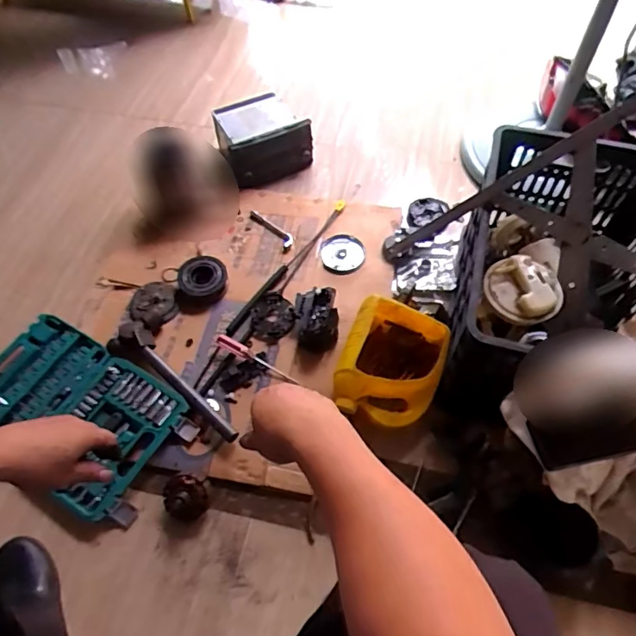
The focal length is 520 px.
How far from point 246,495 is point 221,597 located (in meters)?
0.158

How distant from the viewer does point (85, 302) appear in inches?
41.26

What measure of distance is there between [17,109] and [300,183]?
0.741 meters

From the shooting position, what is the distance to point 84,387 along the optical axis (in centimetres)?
94.5

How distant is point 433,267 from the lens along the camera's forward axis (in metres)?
1.137

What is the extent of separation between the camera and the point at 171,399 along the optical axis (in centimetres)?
92.3

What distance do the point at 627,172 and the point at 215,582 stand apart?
3.526ft

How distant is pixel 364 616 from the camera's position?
12.88 inches

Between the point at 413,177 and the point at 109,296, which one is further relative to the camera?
the point at 413,177

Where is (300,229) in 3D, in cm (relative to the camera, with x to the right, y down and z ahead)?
(-4.0, -20.2, 117.8)

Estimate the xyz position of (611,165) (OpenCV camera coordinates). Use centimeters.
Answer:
(57.9, -30.2, 101.8)

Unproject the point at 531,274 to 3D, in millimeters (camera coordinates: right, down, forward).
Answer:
(339, -69, 818)

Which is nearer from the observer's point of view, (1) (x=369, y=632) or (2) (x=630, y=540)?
(1) (x=369, y=632)

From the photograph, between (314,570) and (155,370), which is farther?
(155,370)

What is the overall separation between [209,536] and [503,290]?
2.058ft

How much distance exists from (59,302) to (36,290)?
0.064 metres

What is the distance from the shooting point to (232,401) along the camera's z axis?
956mm

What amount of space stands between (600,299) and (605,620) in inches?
23.06

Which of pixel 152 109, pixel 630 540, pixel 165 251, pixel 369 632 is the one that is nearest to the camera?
pixel 369 632

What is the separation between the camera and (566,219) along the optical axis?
32.98 inches

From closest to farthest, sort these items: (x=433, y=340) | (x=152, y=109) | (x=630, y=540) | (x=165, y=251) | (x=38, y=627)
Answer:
1. (x=38, y=627)
2. (x=630, y=540)
3. (x=433, y=340)
4. (x=165, y=251)
5. (x=152, y=109)

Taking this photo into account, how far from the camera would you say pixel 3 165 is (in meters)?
1.245

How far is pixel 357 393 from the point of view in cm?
89.5
